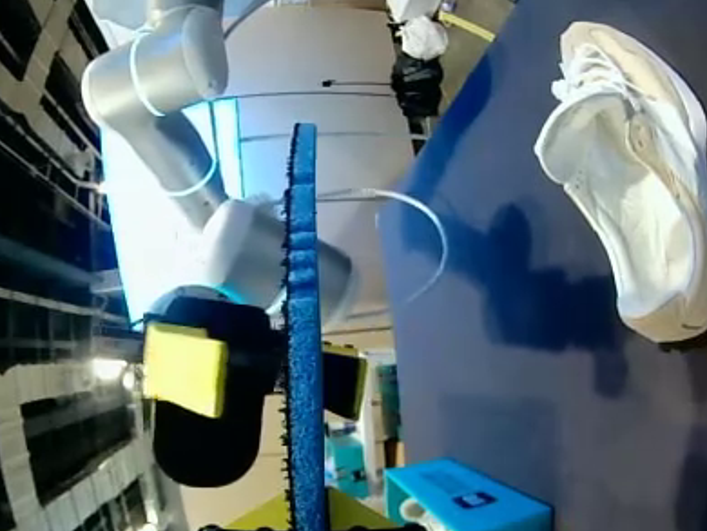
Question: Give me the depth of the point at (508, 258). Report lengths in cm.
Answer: 52

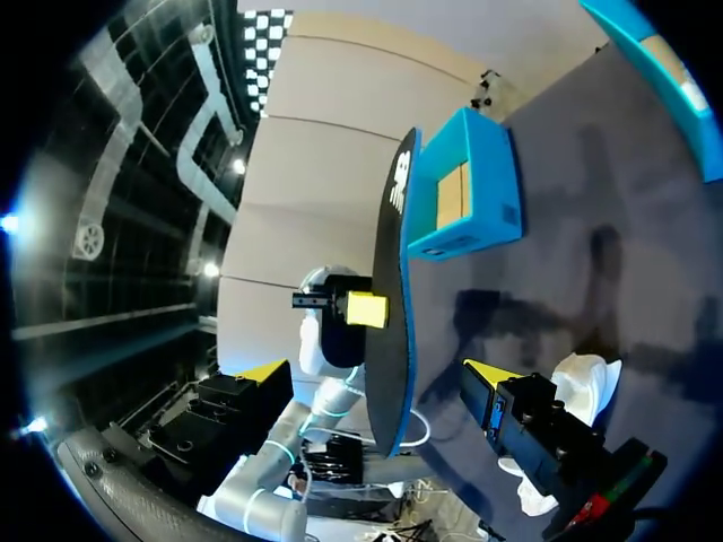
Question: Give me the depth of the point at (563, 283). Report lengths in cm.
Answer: 31

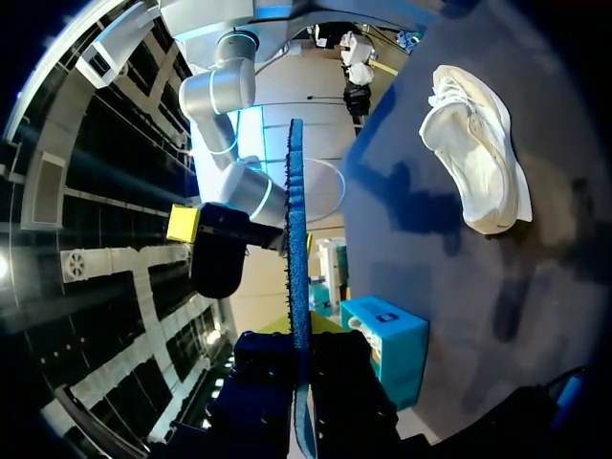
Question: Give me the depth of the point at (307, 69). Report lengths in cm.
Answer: 202

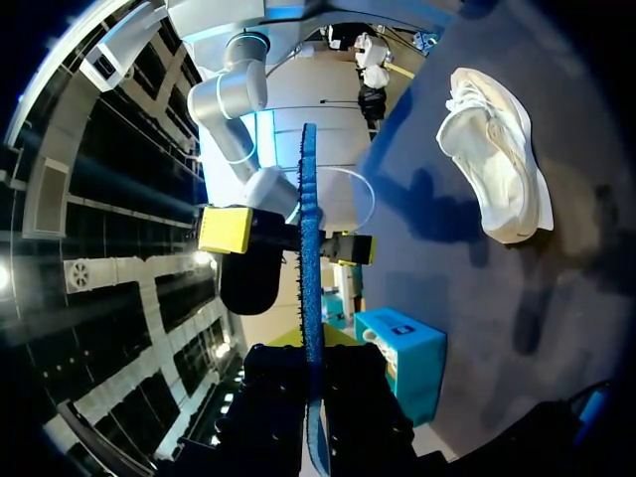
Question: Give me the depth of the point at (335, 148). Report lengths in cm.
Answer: 220

